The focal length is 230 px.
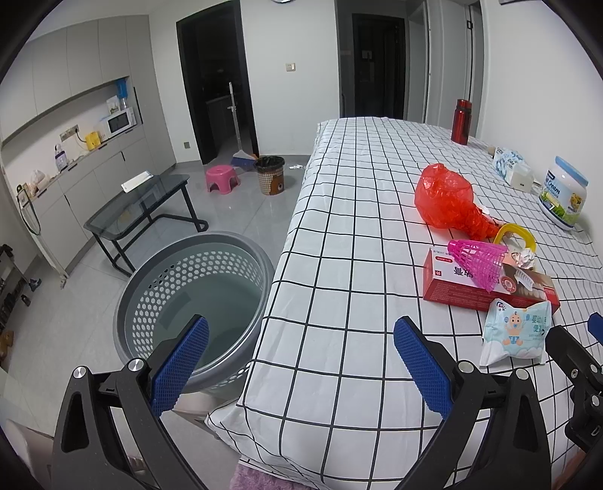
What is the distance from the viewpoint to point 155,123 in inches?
83.65

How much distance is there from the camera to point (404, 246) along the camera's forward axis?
0.951ft

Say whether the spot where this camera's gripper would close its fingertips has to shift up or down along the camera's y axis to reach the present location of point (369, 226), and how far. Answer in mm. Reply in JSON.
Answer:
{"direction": "up", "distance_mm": 71}

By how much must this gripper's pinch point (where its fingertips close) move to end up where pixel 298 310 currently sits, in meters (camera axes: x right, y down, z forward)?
(-0.003, 0.025, 0.101)

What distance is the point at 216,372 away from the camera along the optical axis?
20.3 centimetres

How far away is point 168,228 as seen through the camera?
166.5cm

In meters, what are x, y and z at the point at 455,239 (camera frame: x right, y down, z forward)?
(0.231, -0.019, 0.293)

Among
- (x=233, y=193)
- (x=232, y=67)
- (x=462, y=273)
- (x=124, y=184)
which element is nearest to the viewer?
(x=462, y=273)

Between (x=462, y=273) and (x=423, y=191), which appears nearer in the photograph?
(x=462, y=273)

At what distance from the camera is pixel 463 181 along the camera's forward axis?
25.7 cm

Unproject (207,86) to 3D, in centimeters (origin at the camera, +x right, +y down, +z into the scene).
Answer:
(-123.1, -214.7, 225.8)

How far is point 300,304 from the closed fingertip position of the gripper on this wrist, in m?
0.108

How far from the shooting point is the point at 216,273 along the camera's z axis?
422 millimetres

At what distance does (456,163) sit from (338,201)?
437 millimetres

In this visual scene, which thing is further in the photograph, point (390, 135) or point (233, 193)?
point (233, 193)

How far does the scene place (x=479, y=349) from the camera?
17.2 cm

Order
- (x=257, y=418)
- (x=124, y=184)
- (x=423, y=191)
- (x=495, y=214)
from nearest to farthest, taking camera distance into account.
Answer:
(x=257, y=418), (x=423, y=191), (x=495, y=214), (x=124, y=184)

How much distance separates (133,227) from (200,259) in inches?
37.89

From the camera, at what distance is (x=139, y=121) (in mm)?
1865

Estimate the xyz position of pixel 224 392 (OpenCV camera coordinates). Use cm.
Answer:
(-10.2, 18.3, 24.9)

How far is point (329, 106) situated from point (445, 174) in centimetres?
212.5

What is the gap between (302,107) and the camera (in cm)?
199.7

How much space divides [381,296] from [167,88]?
3191mm

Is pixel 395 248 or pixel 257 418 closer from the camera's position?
pixel 257 418

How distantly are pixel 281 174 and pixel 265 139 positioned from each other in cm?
82.0

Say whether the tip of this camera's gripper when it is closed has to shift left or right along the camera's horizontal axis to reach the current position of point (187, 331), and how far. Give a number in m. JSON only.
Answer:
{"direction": "left", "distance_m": 0.051}

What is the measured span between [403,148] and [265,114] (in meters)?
2.026
